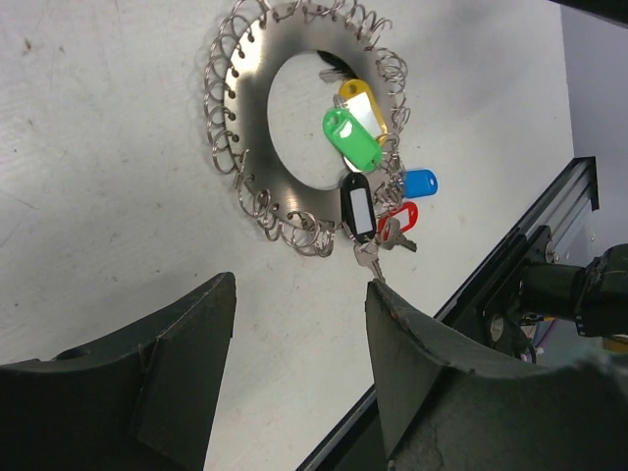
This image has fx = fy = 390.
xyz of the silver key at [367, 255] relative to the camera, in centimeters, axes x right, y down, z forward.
(4.1, 1.2, 28.6)
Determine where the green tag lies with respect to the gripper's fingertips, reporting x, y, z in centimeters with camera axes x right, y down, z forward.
(2.6, -8.9, 10.5)
